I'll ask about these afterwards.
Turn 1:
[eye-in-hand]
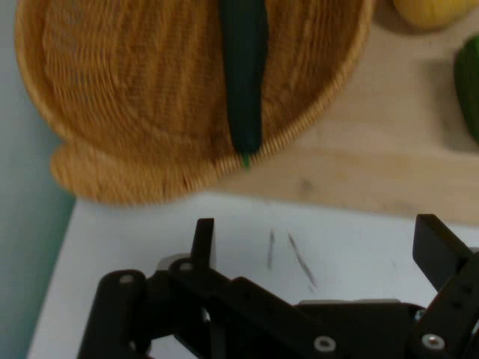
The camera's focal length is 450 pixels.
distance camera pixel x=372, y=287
33.2 centimetres.

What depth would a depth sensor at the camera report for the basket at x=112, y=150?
36.1 centimetres.

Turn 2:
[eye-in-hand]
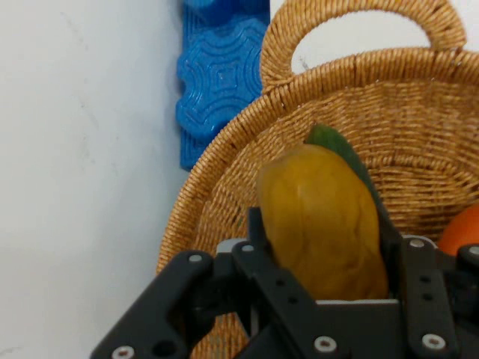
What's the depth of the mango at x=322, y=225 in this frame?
15.8 centimetres.

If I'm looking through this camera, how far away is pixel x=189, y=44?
49.0 centimetres.

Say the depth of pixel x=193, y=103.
46.7 centimetres.

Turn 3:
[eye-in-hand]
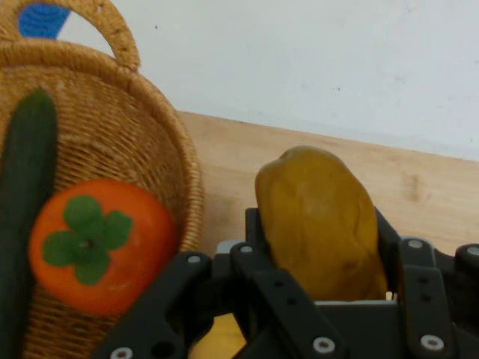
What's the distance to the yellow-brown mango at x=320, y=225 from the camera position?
15.8 centimetres.

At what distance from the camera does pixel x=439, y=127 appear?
39.6 centimetres.

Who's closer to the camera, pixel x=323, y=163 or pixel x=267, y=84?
Pixel x=323, y=163.

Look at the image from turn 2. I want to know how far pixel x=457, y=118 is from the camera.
27.8 centimetres.

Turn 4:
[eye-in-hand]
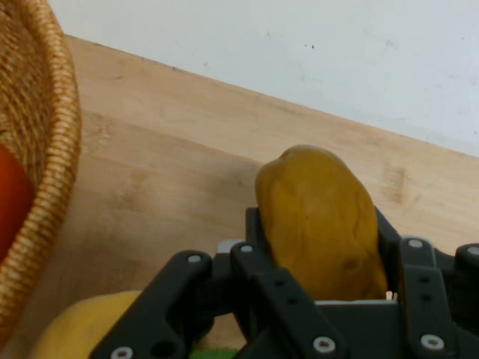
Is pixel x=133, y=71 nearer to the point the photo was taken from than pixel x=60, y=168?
No.

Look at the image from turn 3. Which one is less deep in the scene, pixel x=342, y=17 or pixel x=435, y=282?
Pixel x=435, y=282.

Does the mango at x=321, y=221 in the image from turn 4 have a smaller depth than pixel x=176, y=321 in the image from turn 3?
No.

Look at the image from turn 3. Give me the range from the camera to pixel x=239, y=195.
35.8 centimetres.

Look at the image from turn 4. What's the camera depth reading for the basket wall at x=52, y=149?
16.7 centimetres.

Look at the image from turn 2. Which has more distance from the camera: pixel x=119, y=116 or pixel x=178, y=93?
Pixel x=178, y=93.

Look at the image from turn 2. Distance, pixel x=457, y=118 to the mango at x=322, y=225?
16.7 centimetres.

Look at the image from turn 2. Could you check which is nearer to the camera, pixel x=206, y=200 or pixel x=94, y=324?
Pixel x=206, y=200.

